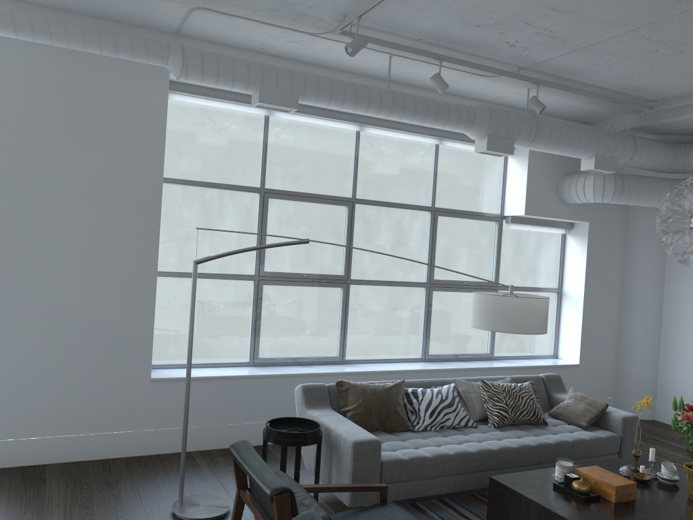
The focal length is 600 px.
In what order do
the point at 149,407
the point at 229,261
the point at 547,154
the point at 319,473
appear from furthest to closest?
the point at 229,261
the point at 547,154
the point at 149,407
the point at 319,473

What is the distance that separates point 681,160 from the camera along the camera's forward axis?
6.10 meters

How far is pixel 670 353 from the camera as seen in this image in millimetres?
6631

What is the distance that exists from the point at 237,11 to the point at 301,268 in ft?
58.4

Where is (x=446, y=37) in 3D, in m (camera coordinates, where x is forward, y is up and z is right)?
(4.28, 1.58, 0.72)

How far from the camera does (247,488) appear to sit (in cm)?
297

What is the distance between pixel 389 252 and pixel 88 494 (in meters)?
20.8

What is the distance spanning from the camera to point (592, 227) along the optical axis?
665 cm

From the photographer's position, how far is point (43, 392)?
428cm

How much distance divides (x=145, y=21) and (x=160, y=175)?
3.62 feet

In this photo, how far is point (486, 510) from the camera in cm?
395

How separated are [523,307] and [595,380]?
4.09 meters

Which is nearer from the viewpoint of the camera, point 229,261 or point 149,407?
point 149,407

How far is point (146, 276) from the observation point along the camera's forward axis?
4.56 m

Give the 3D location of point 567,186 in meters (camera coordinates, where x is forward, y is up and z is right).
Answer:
(6.26, 0.77, 2.31)

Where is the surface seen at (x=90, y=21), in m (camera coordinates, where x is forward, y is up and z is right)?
(4.32, 1.72, -1.84)

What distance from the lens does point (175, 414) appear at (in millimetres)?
4700

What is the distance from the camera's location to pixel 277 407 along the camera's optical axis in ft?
16.6

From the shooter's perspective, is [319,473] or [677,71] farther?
[677,71]

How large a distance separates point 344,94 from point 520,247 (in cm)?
2431

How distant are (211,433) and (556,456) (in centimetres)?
264

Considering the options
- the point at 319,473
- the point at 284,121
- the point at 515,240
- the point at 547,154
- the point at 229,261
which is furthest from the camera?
the point at 515,240

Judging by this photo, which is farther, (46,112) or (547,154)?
(547,154)
